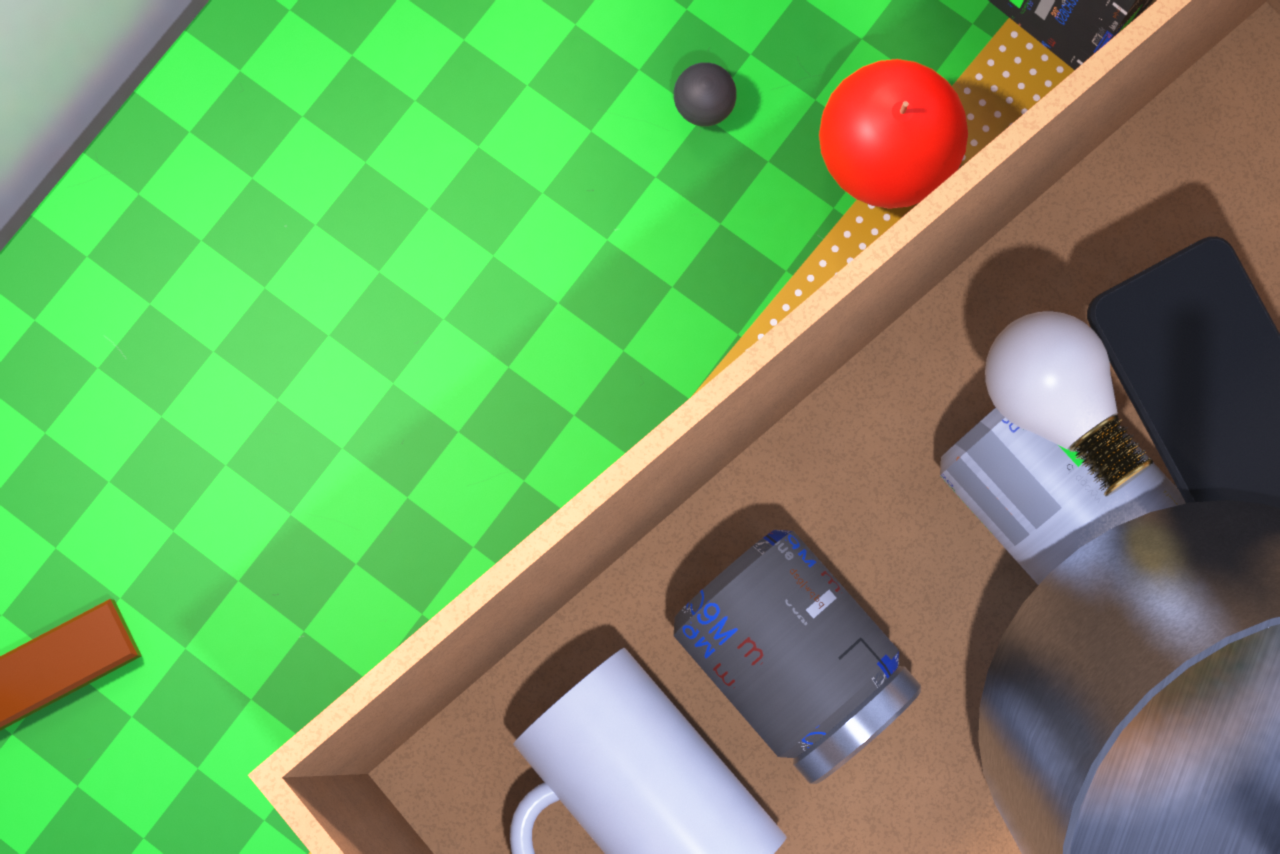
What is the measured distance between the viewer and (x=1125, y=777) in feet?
2.75

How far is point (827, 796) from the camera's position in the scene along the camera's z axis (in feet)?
2.89

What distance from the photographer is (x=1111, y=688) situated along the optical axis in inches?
28.23

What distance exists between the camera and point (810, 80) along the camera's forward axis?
3.102ft

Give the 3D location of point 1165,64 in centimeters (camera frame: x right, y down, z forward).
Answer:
(23.5, -16.2, 84.7)

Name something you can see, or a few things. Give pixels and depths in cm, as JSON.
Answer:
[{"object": "bulb", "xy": [1063, 393], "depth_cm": 78.9}, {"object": "ball", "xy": [705, 94], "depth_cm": 91.3}]

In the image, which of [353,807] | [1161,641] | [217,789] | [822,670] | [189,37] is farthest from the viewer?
[189,37]

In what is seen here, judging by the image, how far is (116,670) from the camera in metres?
0.89

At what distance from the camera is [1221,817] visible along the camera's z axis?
0.85 metres

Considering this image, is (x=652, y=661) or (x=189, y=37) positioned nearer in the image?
(x=652, y=661)

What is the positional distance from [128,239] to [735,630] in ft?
1.18

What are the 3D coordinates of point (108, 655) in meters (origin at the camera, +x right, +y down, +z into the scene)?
(-0.248, 0.107, 0.883)

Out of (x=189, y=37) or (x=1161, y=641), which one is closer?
(x=1161, y=641)

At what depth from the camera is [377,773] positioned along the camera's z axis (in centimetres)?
88.3

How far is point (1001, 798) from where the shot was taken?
0.80m

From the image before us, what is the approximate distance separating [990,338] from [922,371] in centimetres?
3.7

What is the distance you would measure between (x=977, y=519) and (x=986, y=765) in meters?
0.13
